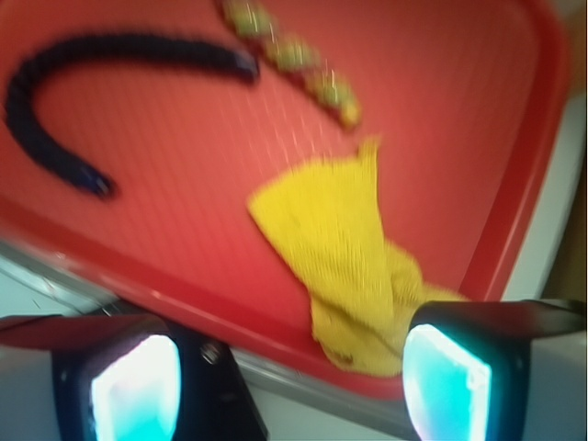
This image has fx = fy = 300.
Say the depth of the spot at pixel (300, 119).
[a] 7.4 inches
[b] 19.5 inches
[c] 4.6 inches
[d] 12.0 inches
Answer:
a
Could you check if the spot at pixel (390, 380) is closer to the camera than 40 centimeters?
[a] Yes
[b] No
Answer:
a
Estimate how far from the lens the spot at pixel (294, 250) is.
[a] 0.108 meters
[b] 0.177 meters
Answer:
b
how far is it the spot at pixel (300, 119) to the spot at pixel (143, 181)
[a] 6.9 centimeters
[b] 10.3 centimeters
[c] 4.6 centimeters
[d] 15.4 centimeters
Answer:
b
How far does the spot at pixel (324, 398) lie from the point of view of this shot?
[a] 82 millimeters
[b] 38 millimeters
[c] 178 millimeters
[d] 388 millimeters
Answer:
c
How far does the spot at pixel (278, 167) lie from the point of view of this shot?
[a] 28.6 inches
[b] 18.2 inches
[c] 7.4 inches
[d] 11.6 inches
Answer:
c
